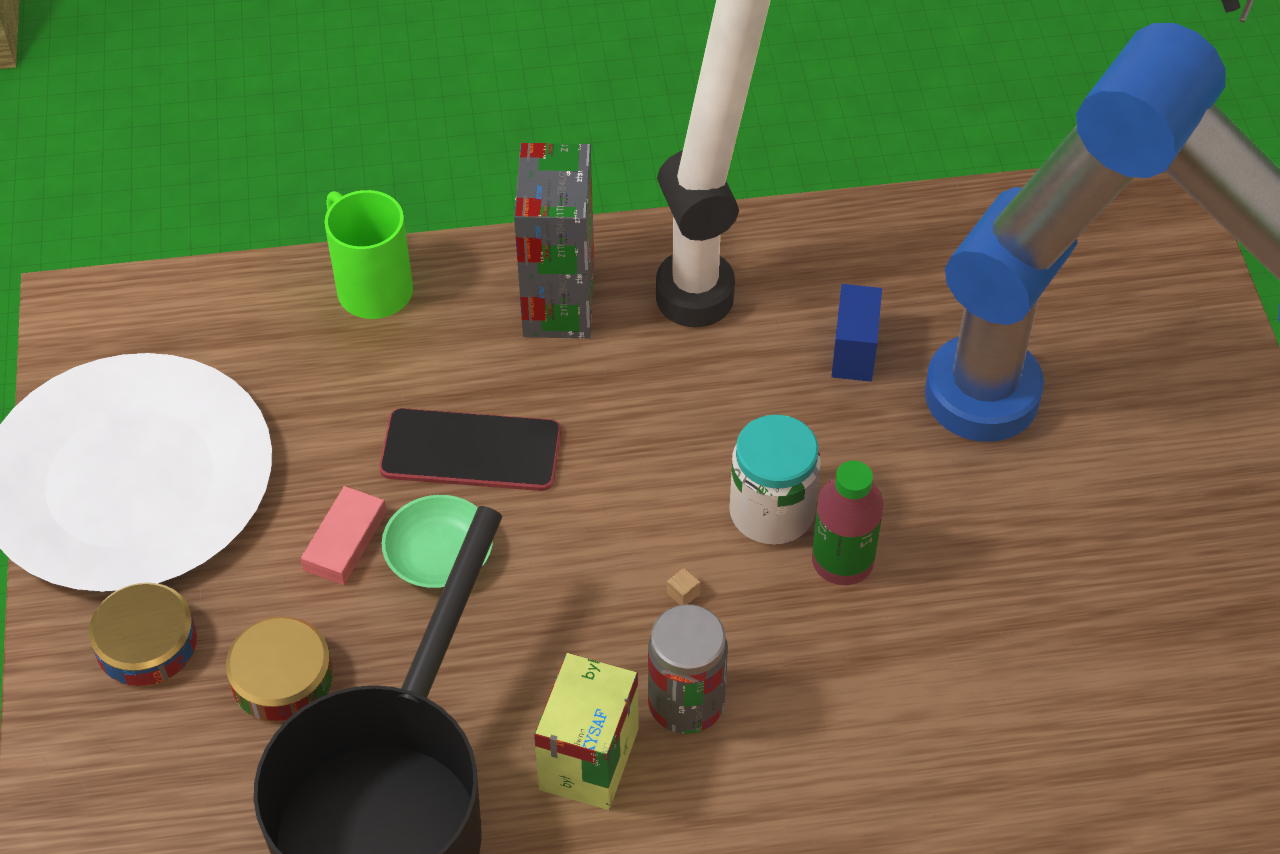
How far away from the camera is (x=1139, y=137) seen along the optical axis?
1.562 metres

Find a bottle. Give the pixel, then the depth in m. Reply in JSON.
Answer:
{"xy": [847, 525], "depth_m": 1.771}

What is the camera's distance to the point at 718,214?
1.896 meters

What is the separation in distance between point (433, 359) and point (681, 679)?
462mm

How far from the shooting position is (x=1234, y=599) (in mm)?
1833

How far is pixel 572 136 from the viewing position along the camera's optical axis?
3.011m

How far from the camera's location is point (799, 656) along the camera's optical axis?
1.801 m

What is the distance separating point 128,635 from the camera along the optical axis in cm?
177.4

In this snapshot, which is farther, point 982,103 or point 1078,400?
point 982,103

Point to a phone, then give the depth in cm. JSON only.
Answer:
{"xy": [471, 449], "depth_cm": 191.9}

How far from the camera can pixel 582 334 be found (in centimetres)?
199.9

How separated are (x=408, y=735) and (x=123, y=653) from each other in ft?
0.820

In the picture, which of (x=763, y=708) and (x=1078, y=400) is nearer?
(x=763, y=708)

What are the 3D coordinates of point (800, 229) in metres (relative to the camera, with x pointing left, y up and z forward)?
(-0.157, 0.193, 2.084)

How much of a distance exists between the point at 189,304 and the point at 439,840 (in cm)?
61.7

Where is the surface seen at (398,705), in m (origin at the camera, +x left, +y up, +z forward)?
(0.191, -0.220, 1.691)

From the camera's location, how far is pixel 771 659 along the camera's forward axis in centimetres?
179.9

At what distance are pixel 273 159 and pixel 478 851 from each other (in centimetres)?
152.9
